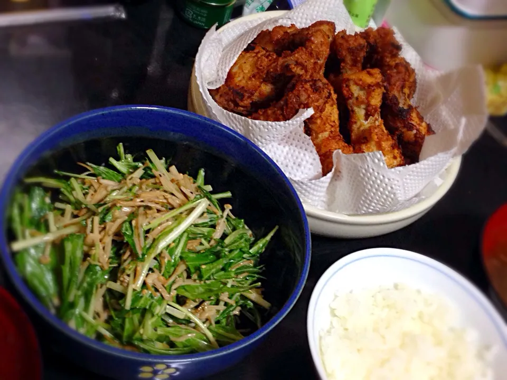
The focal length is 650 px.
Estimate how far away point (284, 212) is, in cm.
39.7
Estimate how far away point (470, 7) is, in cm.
42.1
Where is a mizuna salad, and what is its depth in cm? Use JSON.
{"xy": [139, 256], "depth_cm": 36.4}
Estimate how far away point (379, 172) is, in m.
0.428
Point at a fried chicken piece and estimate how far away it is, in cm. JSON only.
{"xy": [397, 93], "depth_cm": 47.6}
